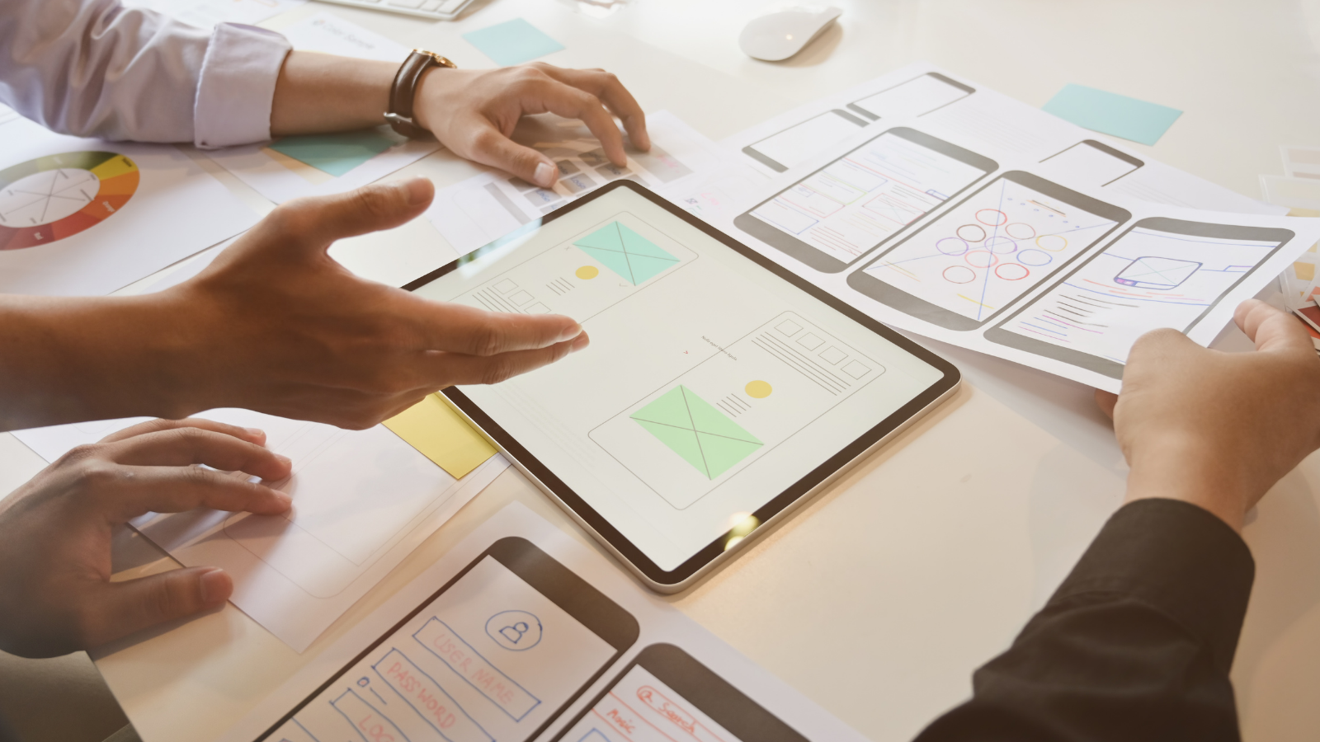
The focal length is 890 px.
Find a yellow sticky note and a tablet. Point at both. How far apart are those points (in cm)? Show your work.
Yellow sticky note: at (441, 436), depth: about 49.5 cm
Tablet: at (680, 379), depth: about 50.8 cm
Offset across the image: about 13.6 cm
Depth offset = 50.8 - 49.5 = 1.3 cm
Total distance = sqrt(offset across the image^2 + depth offset^2) = sqrt(13.6^2 + 1.3^2) = 13.7 cm
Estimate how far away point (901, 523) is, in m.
0.452
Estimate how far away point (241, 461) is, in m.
0.465
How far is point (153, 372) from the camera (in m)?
0.414
